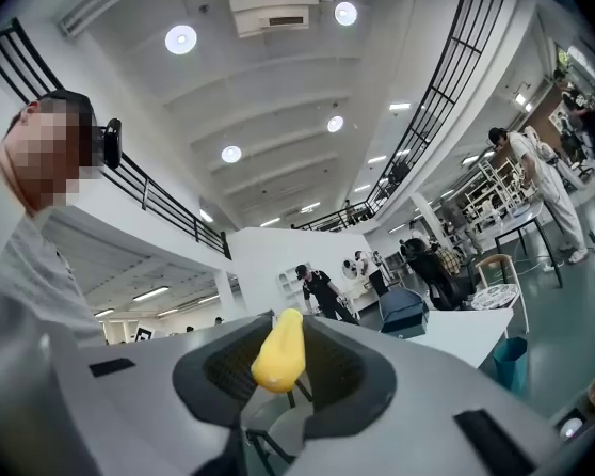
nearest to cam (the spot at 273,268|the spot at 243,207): the spot at 273,268
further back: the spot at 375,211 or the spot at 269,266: the spot at 375,211
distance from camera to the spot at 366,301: 3.98 meters
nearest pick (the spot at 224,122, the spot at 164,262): the spot at 164,262
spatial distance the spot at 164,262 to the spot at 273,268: 2.66 meters
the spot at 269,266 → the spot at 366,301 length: 2.78 meters
